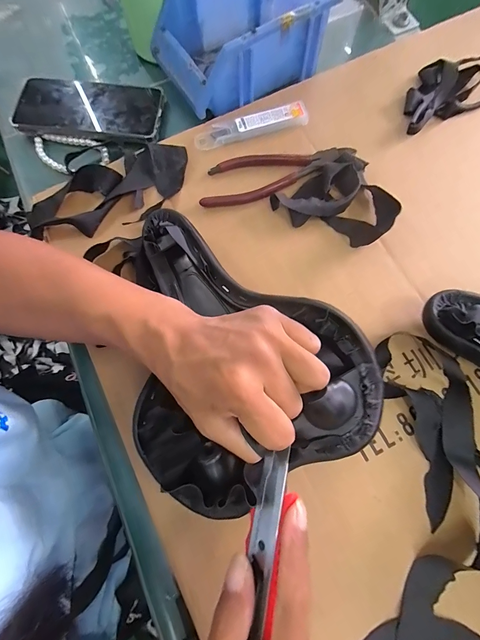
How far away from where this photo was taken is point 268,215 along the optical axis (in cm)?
31.3

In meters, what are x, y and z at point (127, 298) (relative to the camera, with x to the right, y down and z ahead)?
(-0.077, -0.015, 0.209)

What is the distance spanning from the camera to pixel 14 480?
214mm

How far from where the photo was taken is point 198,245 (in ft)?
0.872

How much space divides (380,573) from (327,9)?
524 millimetres

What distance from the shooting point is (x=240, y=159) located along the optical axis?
1.071ft

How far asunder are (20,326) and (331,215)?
11.29 inches

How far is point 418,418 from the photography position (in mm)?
259

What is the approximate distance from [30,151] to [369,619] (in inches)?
22.10

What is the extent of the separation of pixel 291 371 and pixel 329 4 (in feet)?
1.266

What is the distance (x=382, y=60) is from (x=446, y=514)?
47.9 cm

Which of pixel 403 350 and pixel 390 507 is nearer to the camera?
pixel 390 507

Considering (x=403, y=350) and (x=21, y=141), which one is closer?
(x=403, y=350)

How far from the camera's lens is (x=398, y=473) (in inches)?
9.89

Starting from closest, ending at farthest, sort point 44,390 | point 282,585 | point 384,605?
point 282,585, point 384,605, point 44,390

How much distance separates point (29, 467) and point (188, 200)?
0.893ft

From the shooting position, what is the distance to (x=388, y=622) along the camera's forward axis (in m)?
0.225

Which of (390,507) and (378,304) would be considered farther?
(378,304)

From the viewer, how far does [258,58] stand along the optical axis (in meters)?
0.322

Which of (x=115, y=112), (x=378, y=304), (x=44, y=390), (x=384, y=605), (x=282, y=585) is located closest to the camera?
(x=282, y=585)

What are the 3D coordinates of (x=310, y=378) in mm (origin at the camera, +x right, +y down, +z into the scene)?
(41, 33, 176)

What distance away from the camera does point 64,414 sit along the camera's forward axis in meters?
0.400

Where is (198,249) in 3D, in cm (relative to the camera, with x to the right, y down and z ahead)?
(-3.5, -6.1, 26.5)
